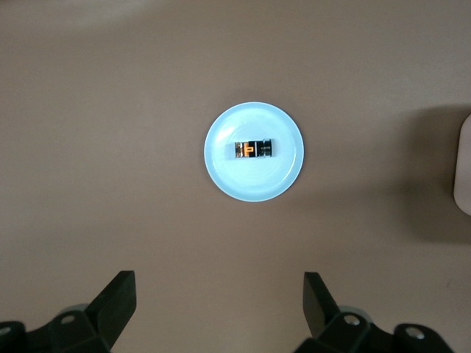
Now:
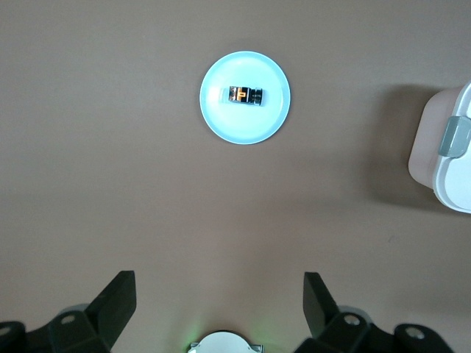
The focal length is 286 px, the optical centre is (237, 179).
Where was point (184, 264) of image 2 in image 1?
[214, 337]
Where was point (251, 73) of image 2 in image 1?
[256, 125]
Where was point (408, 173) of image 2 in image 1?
[456, 206]
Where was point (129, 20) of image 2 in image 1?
[121, 91]
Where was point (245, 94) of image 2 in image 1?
[253, 148]
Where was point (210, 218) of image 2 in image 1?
[235, 284]
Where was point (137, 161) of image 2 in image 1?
[149, 233]
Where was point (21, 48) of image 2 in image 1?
[22, 136]
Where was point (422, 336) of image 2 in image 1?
on the gripper
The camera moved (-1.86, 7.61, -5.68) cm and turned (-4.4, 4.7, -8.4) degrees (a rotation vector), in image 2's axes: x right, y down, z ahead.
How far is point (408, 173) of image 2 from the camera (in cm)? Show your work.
In image 1: (456, 206)
Lens distortion: small
Corrected for the turn = (456, 206) rotated by (4.4, -4.7, 8.4) degrees = (415, 211)
Parallax in y = 211 - 173 = 38 px
Pixels from centre = 211 - 179 = 32 px
Depth = (focal length · move down - pixels from centre · move ahead) / parallax = (286 · 7.61 - 32 · (-5.68)) / 38 = (2176.46 - (-181.76)) / 38 = 2358.22 / 38 = 62.1 cm
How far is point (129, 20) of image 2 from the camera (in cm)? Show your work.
In image 1: (121, 91)
Lens distortion: small
Corrected for the turn = (121, 91) rotated by (4.4, -4.7, 8.4) degrees = (106, 44)
Parallax in y = 44 - 20 = 24 px
Pixels from centre = 44 - 179 = -135 px
Depth = (focal length · move down - pixels from centre · move ahead) / parallax = (286 · 7.61 - (-135) · (-5.68)) / 24 = (2176.46 - 766.8) / 24 = 1409.66 / 24 = 58.7 cm
